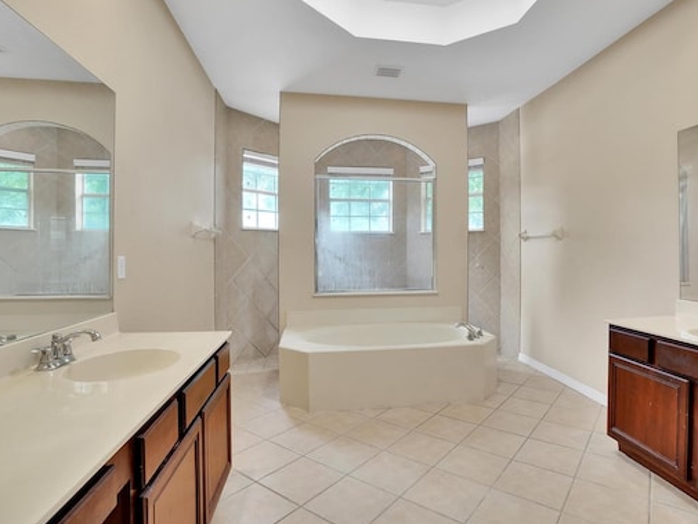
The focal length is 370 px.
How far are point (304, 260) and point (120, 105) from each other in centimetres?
199

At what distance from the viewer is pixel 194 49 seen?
2.88m

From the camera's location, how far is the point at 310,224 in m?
3.60

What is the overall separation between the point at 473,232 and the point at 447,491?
3080 millimetres

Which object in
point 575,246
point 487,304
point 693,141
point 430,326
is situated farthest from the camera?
point 487,304

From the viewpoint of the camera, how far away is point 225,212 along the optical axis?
13.3ft

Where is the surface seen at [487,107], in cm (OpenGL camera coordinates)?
(148, 164, -377)

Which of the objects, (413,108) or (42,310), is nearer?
(42,310)

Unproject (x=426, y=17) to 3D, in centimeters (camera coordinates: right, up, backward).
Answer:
(57, 176, -261)

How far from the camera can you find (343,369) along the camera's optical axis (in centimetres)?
280

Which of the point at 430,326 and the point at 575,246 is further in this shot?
the point at 430,326

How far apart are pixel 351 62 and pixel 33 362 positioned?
8.98 ft

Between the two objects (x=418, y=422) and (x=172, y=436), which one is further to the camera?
(x=418, y=422)

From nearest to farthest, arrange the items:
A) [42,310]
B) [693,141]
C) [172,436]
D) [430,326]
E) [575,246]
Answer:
[172,436]
[42,310]
[693,141]
[575,246]
[430,326]

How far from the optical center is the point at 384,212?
3.95 m

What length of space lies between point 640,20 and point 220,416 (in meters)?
3.47

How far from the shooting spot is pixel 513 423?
2461 mm

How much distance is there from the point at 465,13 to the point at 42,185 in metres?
2.65

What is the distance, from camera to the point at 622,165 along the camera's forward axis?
250 centimetres

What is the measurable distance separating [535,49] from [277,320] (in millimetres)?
3536

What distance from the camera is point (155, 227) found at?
2.27 metres

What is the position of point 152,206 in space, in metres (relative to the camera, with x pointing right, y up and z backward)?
(-1.10, 0.31, -2.22)

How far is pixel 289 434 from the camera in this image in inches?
96.4
